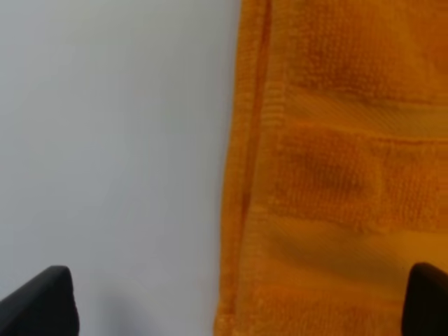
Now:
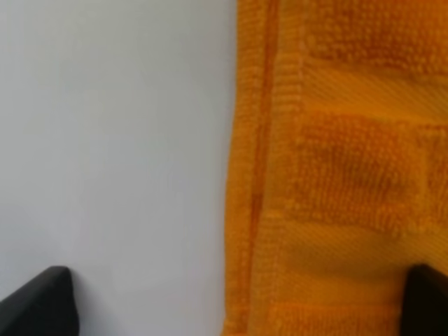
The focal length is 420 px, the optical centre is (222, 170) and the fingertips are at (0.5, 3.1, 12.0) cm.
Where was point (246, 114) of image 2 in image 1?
[240, 129]
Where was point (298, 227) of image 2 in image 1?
[278, 220]
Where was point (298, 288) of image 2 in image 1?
[278, 272]
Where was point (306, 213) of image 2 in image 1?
[284, 208]
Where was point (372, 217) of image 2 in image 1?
[337, 213]
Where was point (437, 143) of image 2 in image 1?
[389, 152]
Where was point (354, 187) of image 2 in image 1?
[322, 186]
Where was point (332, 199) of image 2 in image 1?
[305, 197]
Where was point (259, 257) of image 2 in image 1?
[246, 244]
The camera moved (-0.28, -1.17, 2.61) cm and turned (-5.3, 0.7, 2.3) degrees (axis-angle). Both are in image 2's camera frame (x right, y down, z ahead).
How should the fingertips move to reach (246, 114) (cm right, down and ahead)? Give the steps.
Same point in image 1: (240, 129)
Lens distortion: small
Corrected for the turn = (240, 129) rotated by (5.3, -0.7, -2.3) degrees = (233, 89)
Shift in y = 89 - 114 = -25 px
Pixels from centre = 89 - 170 = -81 px
Depth = (focal length · move down - pixels from centre · move ahead) / shift = (420 · (-1.17) - (-81) · 2.61) / (-25) = (-491.4 - (-211.41)) / (-25) = -279.99 / (-25) = 11.2 cm
Right of the camera = (x - centre x) · depth / focal length = (246 - 222) · 11.2 / 420 = 0.6 cm
Down from the camera = (y - centre y) · depth / focal length = (114 - 170) · 11.2 / 420 = -1.5 cm
Offset = (right, down, depth) - fingertips = (0.6, -1.5, 11.2) - (0.5, 3.1, 12.0) = (0.1, -4.6, -0.8) cm
Would closing now pinch that exact spot? no
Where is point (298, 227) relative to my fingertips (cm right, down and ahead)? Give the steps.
Same point in image 1: (278, 220)
Lens distortion: small
Corrected for the turn = (278, 220) rotated by (5.3, -0.7, -2.3) degrees = (274, 179)
Shift in y = 179 - 227 = -48 px
Pixels from centre = 179 - 170 = 9 px
Depth = (focal length · move down - pixels from centre · move ahead) / shift = (420 · (-1.17) - 9 · 2.61) / (-48) = (-491.4 - 23.49) / (-48) = -514.89 / (-48) = 10.7 cm
Right of the camera = (x - centre x) · depth / focal length = (298 - 222) · 10.7 / 420 = 1.9 cm
Down from the camera = (y - centre y) · depth / focal length = (227 - 170) · 10.7 / 420 = 1.5 cm
Offset = (right, down, depth) - fingertips = (1.9, 1.5, 10.7) - (0.5, 3.1, 12.0) = (1.4, -1.6, -1.3) cm
Would closing now pinch that exact spot? no
